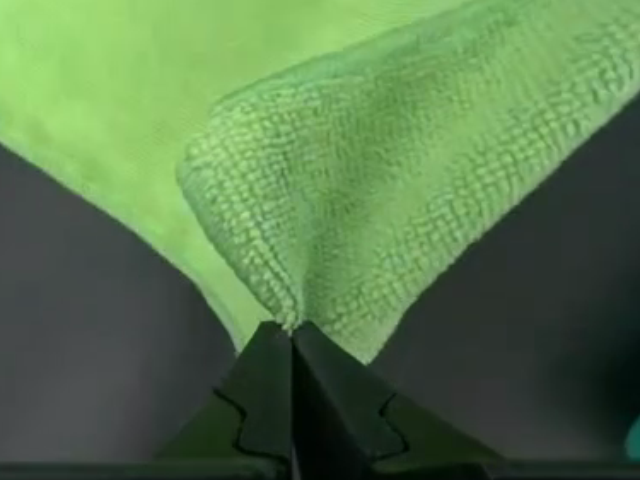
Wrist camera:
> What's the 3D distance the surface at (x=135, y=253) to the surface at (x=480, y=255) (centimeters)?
16.1 cm
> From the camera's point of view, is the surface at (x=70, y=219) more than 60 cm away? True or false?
False
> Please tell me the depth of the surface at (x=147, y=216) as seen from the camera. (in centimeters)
24.0 cm
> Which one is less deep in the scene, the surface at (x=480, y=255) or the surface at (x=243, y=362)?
The surface at (x=243, y=362)
